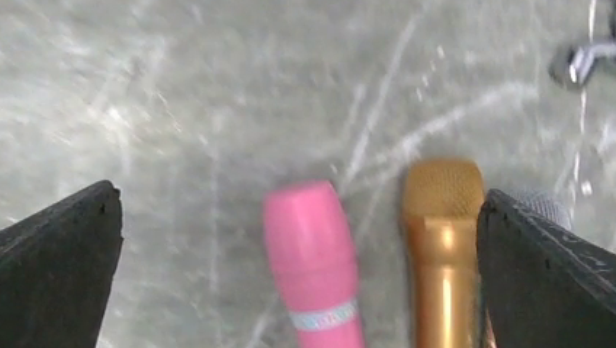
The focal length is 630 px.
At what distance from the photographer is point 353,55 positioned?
1.175 ft

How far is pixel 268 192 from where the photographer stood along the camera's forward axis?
35.0 centimetres

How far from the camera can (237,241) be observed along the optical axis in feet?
1.14

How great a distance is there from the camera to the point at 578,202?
390 mm

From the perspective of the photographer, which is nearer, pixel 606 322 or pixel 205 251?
pixel 606 322

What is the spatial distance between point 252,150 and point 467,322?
0.15m

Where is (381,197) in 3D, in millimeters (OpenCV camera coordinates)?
(43, 13, 364)

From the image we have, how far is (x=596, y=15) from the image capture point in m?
0.39

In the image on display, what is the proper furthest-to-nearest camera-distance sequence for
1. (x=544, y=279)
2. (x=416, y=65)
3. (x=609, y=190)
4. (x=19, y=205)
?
1. (x=609, y=190)
2. (x=416, y=65)
3. (x=19, y=205)
4. (x=544, y=279)

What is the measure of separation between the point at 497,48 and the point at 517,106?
0.124 feet

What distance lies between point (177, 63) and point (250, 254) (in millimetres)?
112

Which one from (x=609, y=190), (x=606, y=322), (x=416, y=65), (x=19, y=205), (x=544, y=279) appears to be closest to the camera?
(x=606, y=322)

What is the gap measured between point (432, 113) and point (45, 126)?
21.4 centimetres

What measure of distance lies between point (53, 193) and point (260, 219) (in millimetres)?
109

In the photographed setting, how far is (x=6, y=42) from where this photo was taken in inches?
12.62

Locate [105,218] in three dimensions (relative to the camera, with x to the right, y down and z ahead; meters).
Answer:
(-0.045, 0.010, 0.141)

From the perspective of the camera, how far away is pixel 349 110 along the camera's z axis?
0.36 metres

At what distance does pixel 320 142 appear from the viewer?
1.166ft

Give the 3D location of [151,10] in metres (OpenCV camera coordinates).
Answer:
(-0.084, -0.088, 0.335)

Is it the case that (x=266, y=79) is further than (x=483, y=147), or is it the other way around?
(x=483, y=147)

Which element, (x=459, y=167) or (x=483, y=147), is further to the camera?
(x=483, y=147)

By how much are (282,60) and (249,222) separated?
9.2 centimetres

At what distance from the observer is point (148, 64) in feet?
1.10
